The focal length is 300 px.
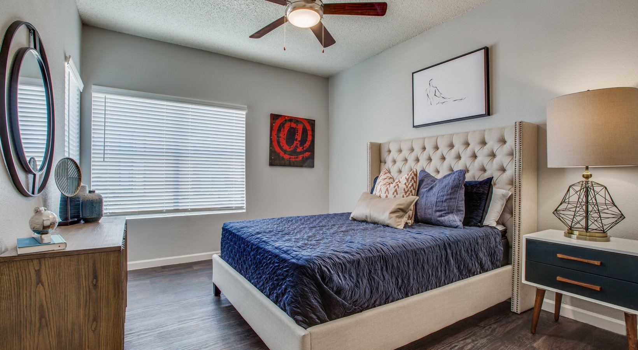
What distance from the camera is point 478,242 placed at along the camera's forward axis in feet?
6.85

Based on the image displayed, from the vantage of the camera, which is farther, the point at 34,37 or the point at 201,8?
the point at 201,8

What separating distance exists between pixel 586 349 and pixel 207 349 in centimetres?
222

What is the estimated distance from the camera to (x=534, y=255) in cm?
193

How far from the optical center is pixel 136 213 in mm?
3322

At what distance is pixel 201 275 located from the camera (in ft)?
10.1

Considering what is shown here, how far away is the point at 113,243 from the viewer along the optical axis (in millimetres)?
1366

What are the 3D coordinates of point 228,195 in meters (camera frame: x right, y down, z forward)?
(-1.19, 0.27, 3.89)

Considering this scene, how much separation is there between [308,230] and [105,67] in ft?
9.36

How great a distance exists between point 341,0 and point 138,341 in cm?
299

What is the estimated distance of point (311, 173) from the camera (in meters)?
4.55

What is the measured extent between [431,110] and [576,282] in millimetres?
1913

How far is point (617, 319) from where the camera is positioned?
75.7 inches

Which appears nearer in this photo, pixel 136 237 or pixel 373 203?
pixel 373 203

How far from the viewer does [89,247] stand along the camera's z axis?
1264 millimetres

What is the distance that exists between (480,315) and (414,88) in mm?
2270

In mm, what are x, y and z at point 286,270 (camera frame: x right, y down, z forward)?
(-160, 471, 1463)

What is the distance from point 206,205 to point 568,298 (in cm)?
363

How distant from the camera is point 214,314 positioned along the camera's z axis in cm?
221

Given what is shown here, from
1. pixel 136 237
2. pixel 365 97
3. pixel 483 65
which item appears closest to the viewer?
pixel 483 65

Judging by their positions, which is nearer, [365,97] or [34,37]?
[34,37]

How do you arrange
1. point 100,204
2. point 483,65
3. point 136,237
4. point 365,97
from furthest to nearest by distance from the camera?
point 365,97 > point 136,237 > point 483,65 > point 100,204

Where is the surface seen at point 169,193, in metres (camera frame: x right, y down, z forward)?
(-1.76, 0.22, 3.51)
